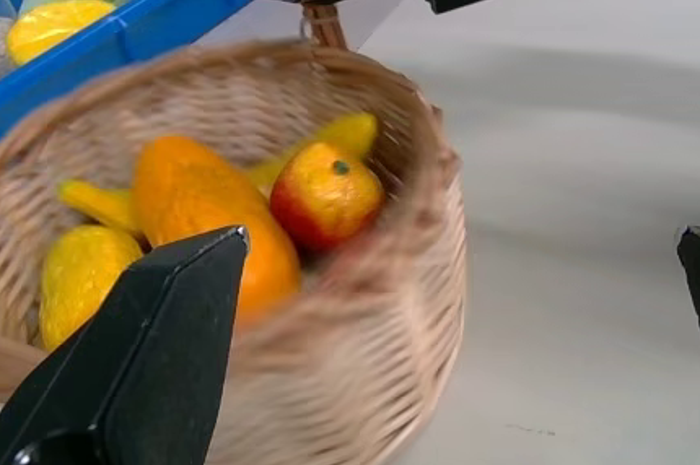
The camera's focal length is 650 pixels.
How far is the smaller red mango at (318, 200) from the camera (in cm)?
28.3
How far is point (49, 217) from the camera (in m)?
0.291
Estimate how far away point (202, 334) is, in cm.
8.2
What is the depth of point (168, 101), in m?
0.316
